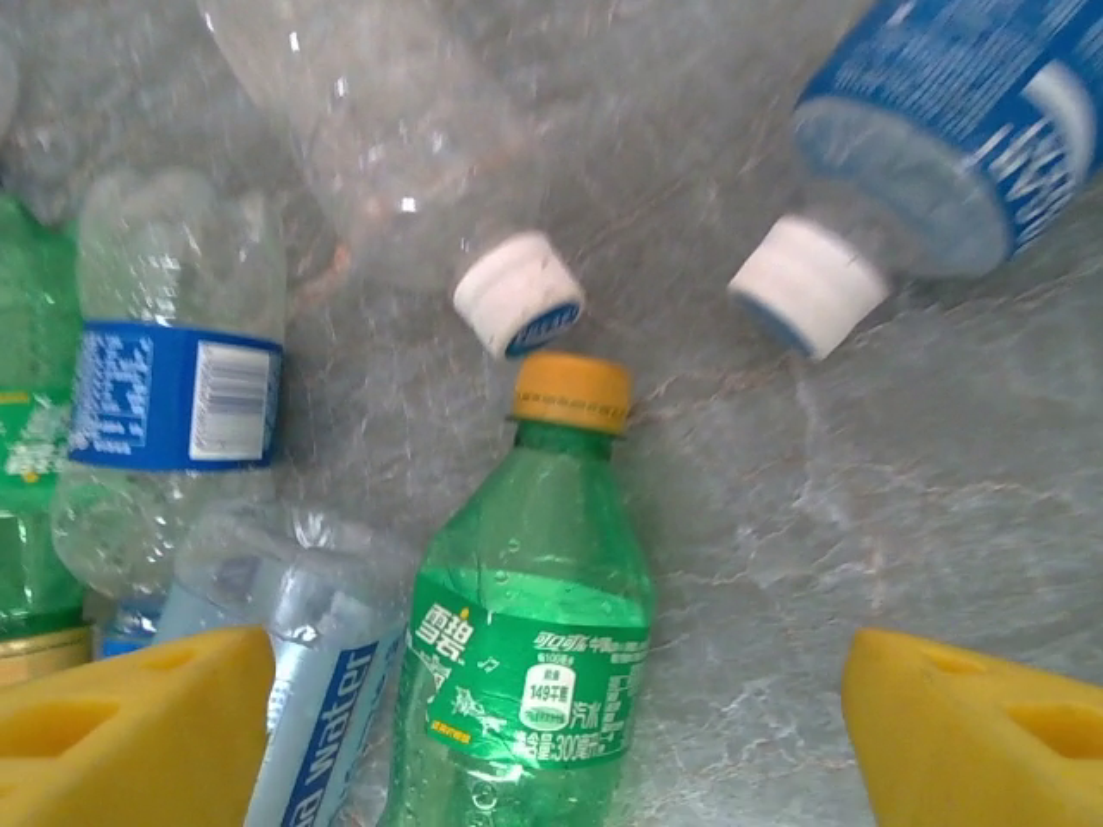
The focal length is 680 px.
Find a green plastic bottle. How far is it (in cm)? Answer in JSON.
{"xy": [535, 603], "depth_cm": 14.7}
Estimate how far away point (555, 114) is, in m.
0.222
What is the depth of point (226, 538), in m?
0.174
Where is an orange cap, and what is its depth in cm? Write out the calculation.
Location: (564, 388)
Endpoints: (518, 381), (630, 400)
Apparent size = sqrt((630 - 518)^2 + (400 - 381)^2) = 114 px
True size: about 2.9 cm
Depth = focal length * true size / apparent size = 680 * 2.9 / 114 = 17.3 cm
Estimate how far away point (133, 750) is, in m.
0.064
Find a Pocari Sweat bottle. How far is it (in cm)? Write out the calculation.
Location: (181, 271)
Endpoints: (154, 596), (194, 172)
Apparent size = sqrt((194 - 154)^2 + (596 - 172)^2) = 426 px
True size: about 12.4 cm
Depth = focal length * true size / apparent size = 680 * 12.4 / 426 = 19.8 cm
